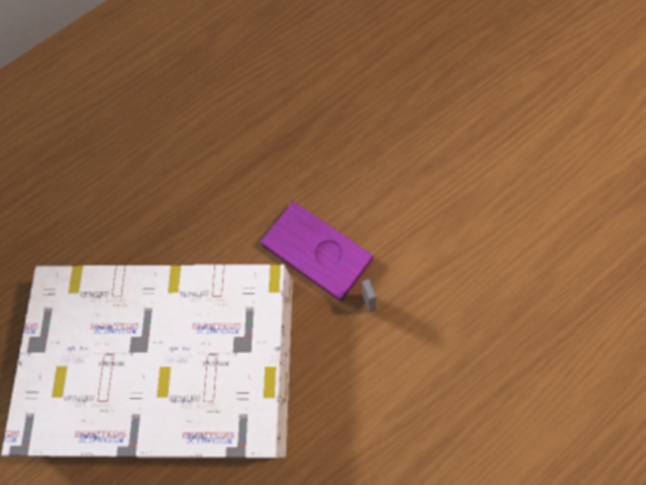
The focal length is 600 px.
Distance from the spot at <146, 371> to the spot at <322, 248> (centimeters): 17.4 cm
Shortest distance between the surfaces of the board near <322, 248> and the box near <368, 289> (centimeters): 1.2 cm
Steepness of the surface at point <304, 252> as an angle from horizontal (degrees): 0°
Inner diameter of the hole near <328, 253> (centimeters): 2.4 cm
